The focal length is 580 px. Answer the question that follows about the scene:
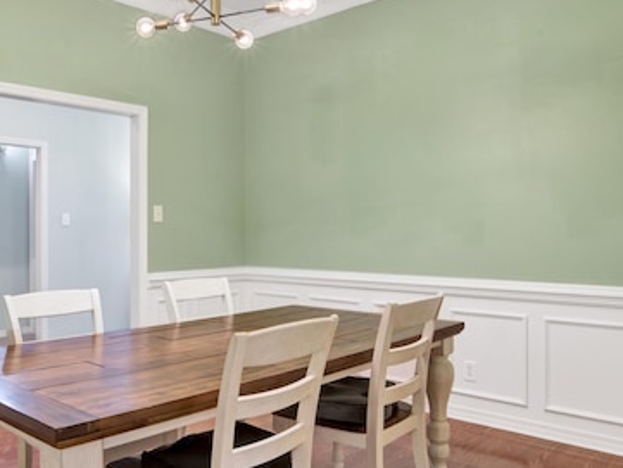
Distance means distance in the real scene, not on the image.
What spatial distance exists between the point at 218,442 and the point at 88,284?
461 cm

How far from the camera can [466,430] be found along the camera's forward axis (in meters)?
3.43

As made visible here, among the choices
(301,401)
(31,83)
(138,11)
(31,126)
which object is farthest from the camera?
(31,126)

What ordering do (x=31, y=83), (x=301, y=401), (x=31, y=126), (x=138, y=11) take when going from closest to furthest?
1. (x=301, y=401)
2. (x=31, y=83)
3. (x=138, y=11)
4. (x=31, y=126)

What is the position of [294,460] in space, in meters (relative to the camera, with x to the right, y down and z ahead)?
(-0.05, 0.65, 1.68)

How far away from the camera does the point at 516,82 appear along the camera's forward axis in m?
3.43

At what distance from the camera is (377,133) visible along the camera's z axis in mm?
3909

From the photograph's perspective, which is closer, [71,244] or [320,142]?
[320,142]

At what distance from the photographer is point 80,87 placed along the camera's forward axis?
342cm

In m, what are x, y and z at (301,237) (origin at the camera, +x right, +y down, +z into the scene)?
(-0.09, 0.03, 4.27)

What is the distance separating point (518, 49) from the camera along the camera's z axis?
3.43 metres

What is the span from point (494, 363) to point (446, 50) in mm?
1844

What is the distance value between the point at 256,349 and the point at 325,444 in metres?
1.81

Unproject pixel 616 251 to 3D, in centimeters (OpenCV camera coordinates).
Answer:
(148, 9, 317)

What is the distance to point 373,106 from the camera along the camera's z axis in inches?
155

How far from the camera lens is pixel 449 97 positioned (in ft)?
12.0

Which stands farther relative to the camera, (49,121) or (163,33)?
(49,121)

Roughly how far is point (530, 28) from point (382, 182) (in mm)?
1169

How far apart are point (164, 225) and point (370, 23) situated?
6.29ft

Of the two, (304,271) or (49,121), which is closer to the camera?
(304,271)

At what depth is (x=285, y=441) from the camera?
1589 mm

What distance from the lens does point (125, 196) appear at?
583 centimetres

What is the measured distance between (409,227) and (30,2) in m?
2.64
